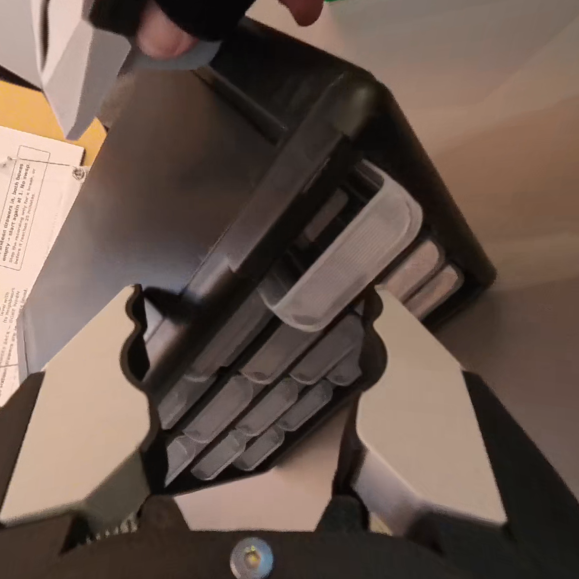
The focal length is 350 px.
Work out how much farther the spot at pixel (x=158, y=164) lies from the camera than the spot at pixel (x=206, y=181) does. Use metres.
0.025 meters.

Check if the spot at pixel (x=203, y=254) is closer to camera than the spot at pixel (x=13, y=462).
No.

Okay, the spot at pixel (x=157, y=386) versus the cabinet at (x=289, y=181): which one's closer to the camera?
The cabinet at (x=289, y=181).

How far is the spot at pixel (x=52, y=73) away from the cabinet at (x=289, y=181), in metres?
0.094 meters.

The spot at pixel (x=52, y=73) is how far from the camera, in metres?
0.121 meters.

